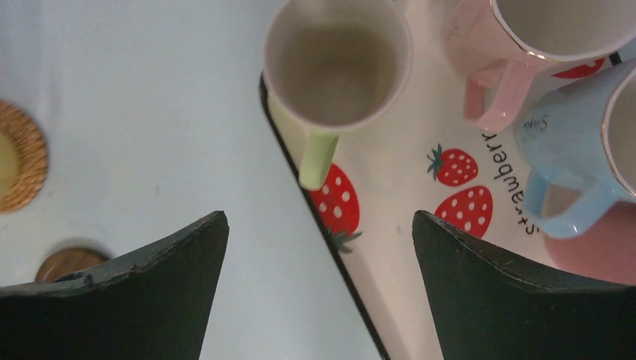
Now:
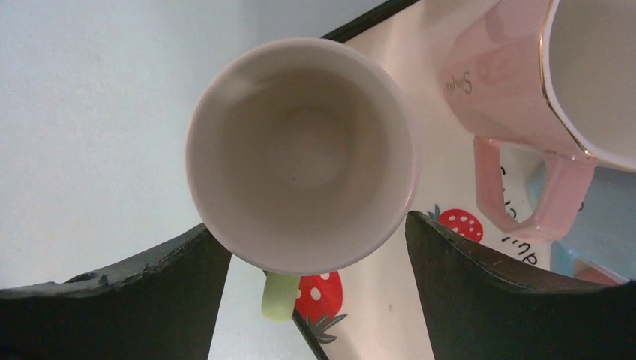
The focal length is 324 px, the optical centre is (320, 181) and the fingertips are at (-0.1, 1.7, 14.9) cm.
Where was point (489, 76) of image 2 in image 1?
[468, 14]
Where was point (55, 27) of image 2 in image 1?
out of view
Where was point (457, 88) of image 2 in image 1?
[451, 35]
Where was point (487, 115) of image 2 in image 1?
[469, 47]
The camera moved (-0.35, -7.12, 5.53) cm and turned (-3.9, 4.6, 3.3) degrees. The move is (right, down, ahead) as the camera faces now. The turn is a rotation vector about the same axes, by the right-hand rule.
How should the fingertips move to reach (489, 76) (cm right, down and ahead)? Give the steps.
Match in image 1: (468, 14)
Lens distortion: small
Without the rotation = (468, 14) rotated by (3.9, -4.6, -3.3) degrees = (432, -17)
Shift in y = -17 - 76 = -93 px
Pixels from centre = -17 - 181 = -198 px
Depth = (focal length * move down - pixels from centre * move ahead) / shift = (324 * (-7.12) - (-198) * 5.53) / (-93) = (-2306.88 - (-1094.94)) / (-93) = -1211.94 / (-93) = 13.0 cm
Right of the camera = (x - centre x) * depth / focal length = (489 - 320) * 13.0 / 324 = 6.8 cm
Down from the camera = (y - centre y) * depth / focal length = (76 - 181) * 13.0 / 324 = -4.2 cm
From the fingertips = (right, down, depth) - fingertips = (6.8, -4.2, 13.0) - (-0.1, 1.7, 14.9) = (6.9, -5.9, -1.9) cm
Would the fingertips close on that exact spot? no
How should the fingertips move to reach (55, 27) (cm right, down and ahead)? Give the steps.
Match in image 1: out of view, so can't triangulate
Depth: about 19.8 cm
Right of the camera: about -16.4 cm
Down from the camera: about -9.5 cm
From the fingertips = (right, down, depth) - fingertips = (-16.4, -9.5, 19.8) - (-0.1, 1.7, 14.9) = (-16.3, -11.2, 4.9) cm
Would the fingertips close on that exact spot? no
